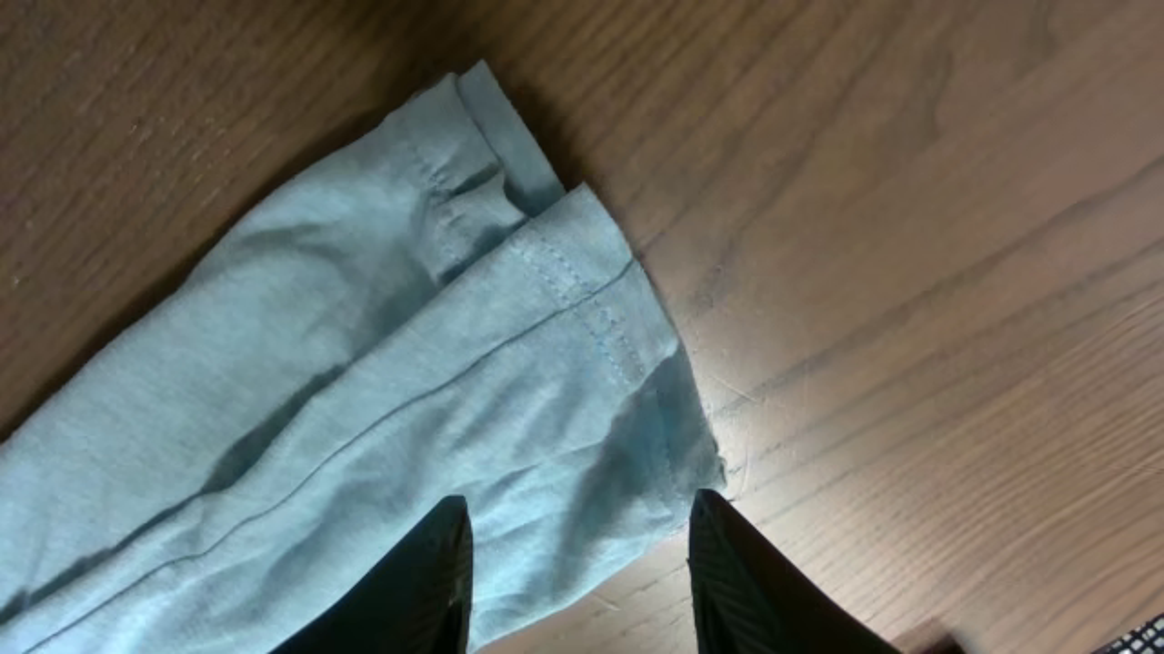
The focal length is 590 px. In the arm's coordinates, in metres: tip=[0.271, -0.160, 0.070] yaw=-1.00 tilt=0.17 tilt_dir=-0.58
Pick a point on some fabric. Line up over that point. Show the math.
Fabric: pixel (410, 351)
Going straight down, the gripper lands at: (535, 350)
Offset right in the picture ≈ -0.035 m
Offset up in the picture ≈ 0.001 m
Picture right, in the arm's axes = (cos(yaw), sin(yaw)) = (cos(-1.00), sin(-1.00)) = (0.540, -0.841)
Picture up, in the arm's axes = (-sin(yaw), cos(yaw)) = (0.841, 0.540)
Move = offset right · picture right + offset up · picture up = -0.035 · (0.540, -0.841) + 0.001 · (0.841, 0.540) = (-0.018, 0.030) m
New position = tip + move = (0.271, -0.160) + (-0.018, 0.030) = (0.253, -0.130) m
Length of the move = √((-0.018)² + 0.030²) = 0.035 m
Already lined up (within 0.02 m)? 0.035 ≥ 0.02, so no
